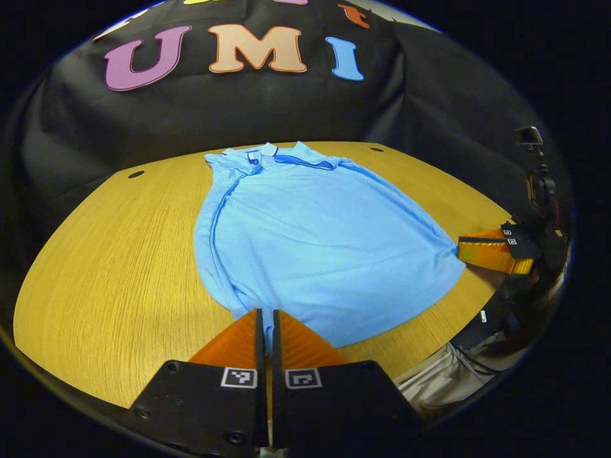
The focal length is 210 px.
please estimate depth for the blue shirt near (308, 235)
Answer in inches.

9.2in

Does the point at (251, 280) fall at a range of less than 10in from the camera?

Yes

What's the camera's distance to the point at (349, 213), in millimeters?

279mm

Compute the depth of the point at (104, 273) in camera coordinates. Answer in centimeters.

14.3cm

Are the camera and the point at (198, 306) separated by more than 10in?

No

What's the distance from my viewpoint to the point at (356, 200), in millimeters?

313mm

